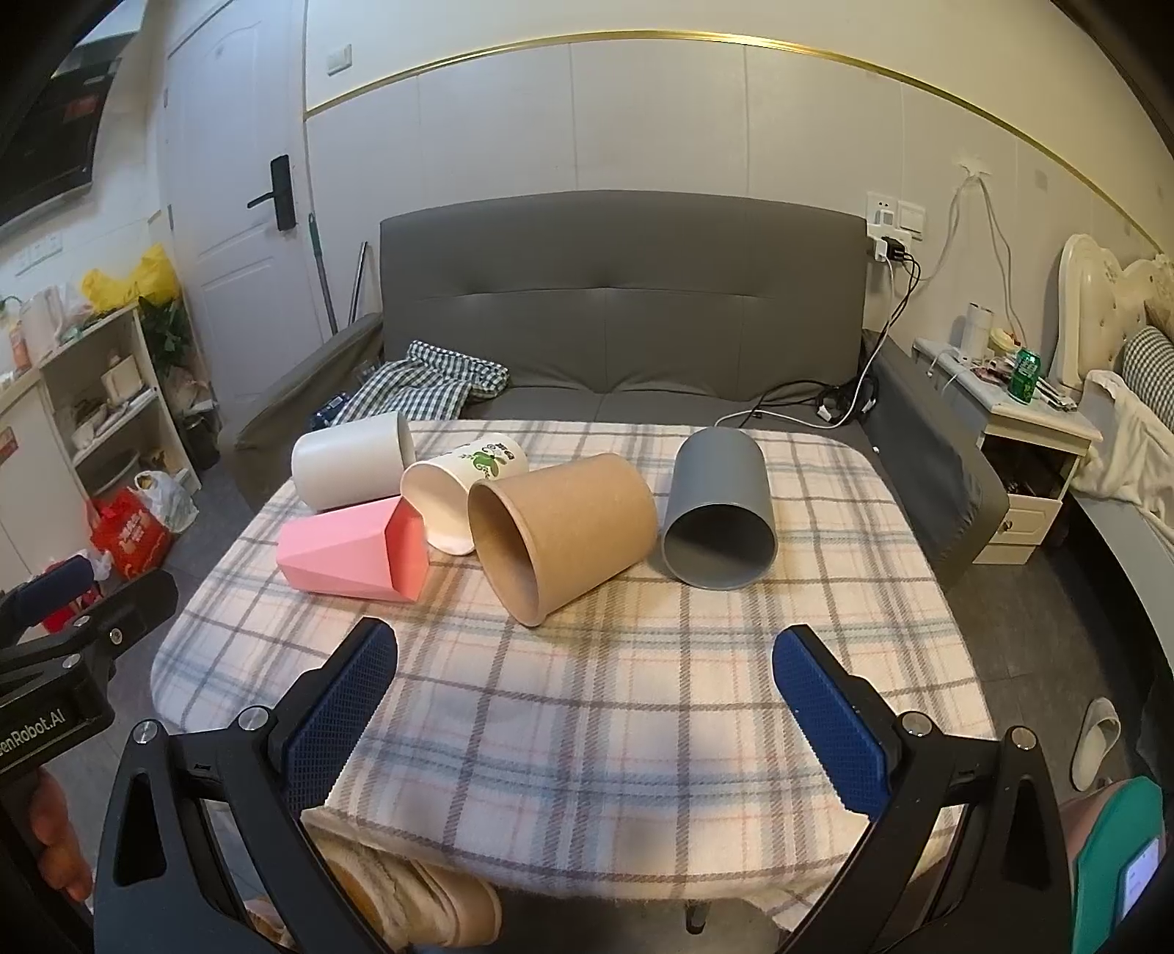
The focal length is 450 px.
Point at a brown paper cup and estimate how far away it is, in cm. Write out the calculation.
Position in the image: (562, 525)
Edges: (550, 467), (582, 595)
Span in the image = √((582 − 550)² + (595 − 467)²) = 132 px
Actual span ≈ 7.2 cm
Depth = focal length × actual span ÷ span in the image = 450 × 7.2 ÷ 132 = 24.5 cm
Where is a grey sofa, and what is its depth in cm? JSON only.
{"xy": [624, 323], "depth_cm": 92.9}
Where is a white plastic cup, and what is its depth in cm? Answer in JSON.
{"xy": [349, 459], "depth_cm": 32.7}
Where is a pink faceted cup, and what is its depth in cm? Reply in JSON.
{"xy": [353, 551], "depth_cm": 24.4}
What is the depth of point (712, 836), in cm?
15.5
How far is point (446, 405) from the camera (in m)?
0.845
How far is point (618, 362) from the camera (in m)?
0.971
